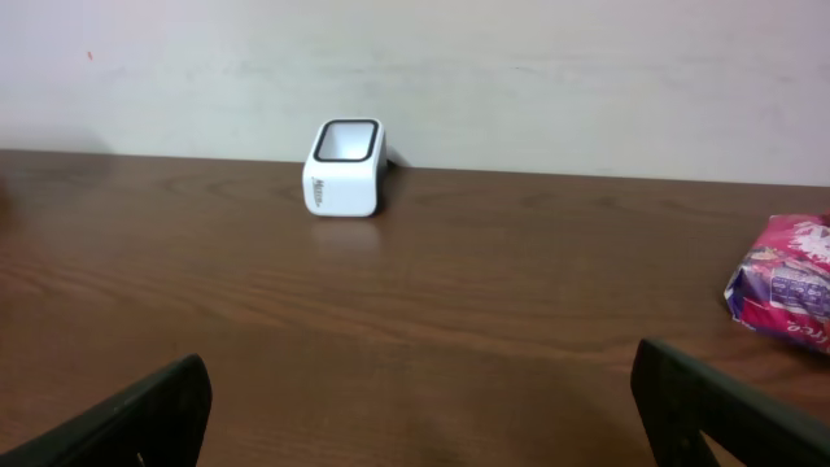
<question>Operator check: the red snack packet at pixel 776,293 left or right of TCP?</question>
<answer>right</answer>
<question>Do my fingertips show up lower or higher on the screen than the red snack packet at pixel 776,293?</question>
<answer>lower</answer>
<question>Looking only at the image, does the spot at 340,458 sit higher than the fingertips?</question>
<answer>no</answer>
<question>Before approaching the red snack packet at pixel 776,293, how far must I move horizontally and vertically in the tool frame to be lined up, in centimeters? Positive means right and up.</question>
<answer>(26.3, -9.5)</answer>
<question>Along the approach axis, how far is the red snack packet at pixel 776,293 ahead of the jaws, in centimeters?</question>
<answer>18.6</answer>
